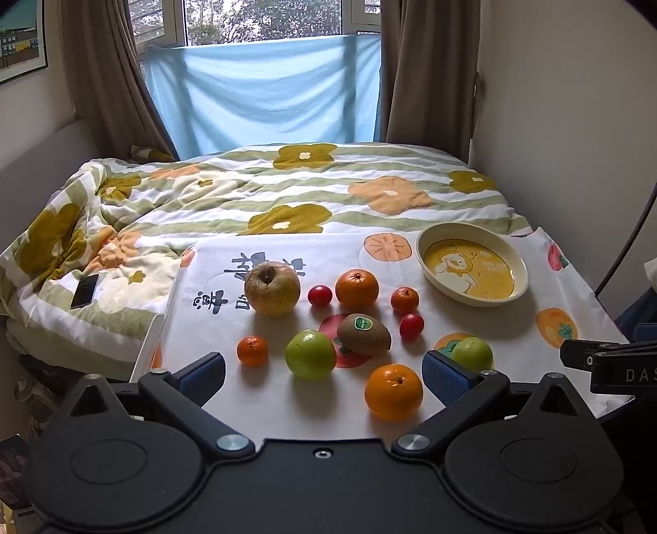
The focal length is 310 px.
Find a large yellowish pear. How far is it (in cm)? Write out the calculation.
Position in the image: (271, 288)
Endpoints: (244, 288), (300, 288)
Span in the image = 300 - 244 = 56 px
True span ≈ 7.2 cm
Distance = focal length × true span / span in the image = 310 × 7.2 / 56 = 39.9 cm
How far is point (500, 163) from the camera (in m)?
1.208
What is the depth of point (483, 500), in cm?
4.0
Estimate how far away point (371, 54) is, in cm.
129.5
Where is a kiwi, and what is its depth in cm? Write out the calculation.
Position in the image: (364, 333)
Endpoints: (338, 326), (391, 344)
Span in the image = √((391 - 338)² + (344 - 326)²) = 56 px
True span ≈ 6.7 cm
Distance = focal length × true span / span in the image = 310 × 6.7 / 56 = 37.1 cm
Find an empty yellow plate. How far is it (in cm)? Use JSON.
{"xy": [521, 267], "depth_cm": 43.5}
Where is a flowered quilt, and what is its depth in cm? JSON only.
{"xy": [247, 197], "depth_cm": 105.6}
